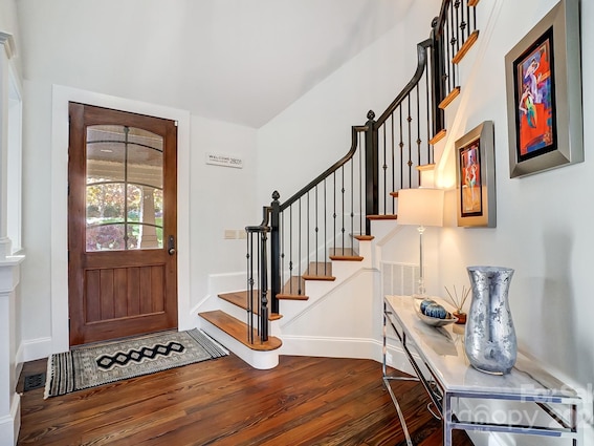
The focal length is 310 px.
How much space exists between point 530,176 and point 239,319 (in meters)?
2.89

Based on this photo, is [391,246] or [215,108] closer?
[391,246]

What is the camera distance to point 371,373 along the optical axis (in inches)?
100

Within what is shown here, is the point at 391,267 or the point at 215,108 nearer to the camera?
the point at 391,267

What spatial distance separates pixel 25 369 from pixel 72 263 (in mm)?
935

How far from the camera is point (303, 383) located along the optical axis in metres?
2.37

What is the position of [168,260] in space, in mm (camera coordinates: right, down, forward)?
(-1450, 424, 3435)

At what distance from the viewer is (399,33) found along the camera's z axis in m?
3.82

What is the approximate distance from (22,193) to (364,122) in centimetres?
362

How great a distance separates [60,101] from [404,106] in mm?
3661

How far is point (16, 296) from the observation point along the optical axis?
2547 mm

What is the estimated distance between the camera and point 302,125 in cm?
408

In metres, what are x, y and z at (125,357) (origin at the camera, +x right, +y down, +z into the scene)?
(-1.57, 1.22, 2.78)

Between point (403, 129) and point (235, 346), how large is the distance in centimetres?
308

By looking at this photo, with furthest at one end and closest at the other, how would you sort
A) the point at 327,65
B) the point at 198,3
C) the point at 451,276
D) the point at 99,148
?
the point at 327,65
the point at 99,148
the point at 198,3
the point at 451,276

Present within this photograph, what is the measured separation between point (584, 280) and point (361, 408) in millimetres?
1550

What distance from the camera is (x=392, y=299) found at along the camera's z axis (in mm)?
2206

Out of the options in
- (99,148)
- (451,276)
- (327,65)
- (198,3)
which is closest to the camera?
(451,276)

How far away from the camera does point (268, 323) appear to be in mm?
2848

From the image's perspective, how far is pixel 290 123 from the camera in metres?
4.11

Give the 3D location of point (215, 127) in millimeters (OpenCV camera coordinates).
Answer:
(-1019, -1186, 3812)

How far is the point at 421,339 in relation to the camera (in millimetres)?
1448

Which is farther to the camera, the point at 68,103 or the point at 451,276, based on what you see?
the point at 68,103
